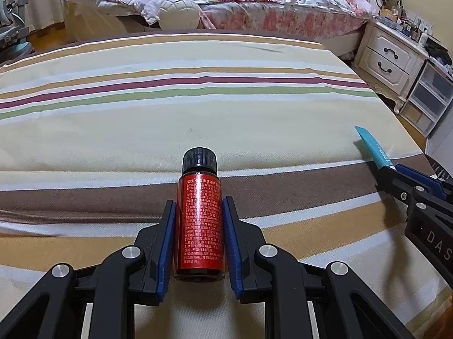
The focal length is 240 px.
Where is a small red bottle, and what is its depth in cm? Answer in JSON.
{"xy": [199, 229], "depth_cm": 9.6}
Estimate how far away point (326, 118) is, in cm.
19.5
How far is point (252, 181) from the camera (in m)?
0.149
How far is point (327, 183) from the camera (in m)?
0.149
